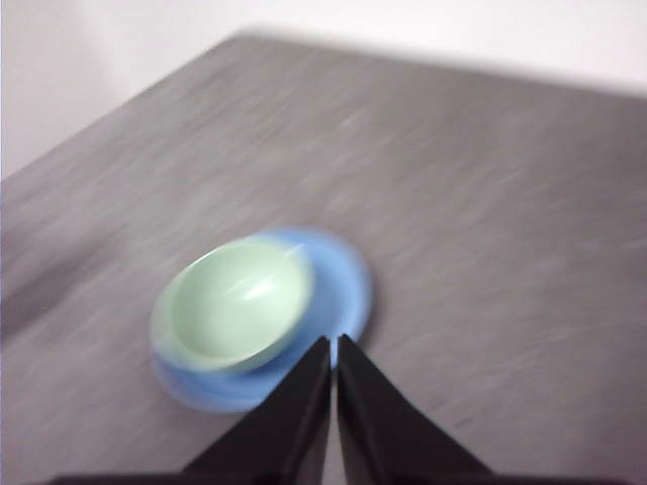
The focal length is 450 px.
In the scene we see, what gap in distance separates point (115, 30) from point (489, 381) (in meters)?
1.050

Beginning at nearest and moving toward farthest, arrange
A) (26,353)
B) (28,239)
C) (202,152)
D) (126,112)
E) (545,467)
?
(545,467) → (26,353) → (28,239) → (202,152) → (126,112)

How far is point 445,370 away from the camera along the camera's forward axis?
0.392 meters

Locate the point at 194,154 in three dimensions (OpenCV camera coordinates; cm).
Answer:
(-20.9, -13.3, 69.6)

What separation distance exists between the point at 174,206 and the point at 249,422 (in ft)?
1.890

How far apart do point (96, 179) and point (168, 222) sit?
185 millimetres

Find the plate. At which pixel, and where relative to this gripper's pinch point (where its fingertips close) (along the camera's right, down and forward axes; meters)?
[344,278], offset (0.012, 0.009, 0.348)

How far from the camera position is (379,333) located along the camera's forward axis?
0.430m

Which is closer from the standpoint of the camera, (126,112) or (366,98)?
(366,98)

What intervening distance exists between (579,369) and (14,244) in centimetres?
67.6

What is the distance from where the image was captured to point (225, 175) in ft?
2.120

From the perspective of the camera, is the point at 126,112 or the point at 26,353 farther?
the point at 126,112

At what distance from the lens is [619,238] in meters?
0.466

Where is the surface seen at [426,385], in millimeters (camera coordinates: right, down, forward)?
(80, 122, 385)

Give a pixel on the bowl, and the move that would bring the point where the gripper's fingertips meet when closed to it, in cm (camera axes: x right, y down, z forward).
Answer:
(238, 301), offset (-9.8, 3.3, 34.9)

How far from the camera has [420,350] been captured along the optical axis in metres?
0.410

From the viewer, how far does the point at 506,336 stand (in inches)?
15.95

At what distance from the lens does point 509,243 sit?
1.588 feet

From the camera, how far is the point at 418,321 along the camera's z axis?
16.98 inches
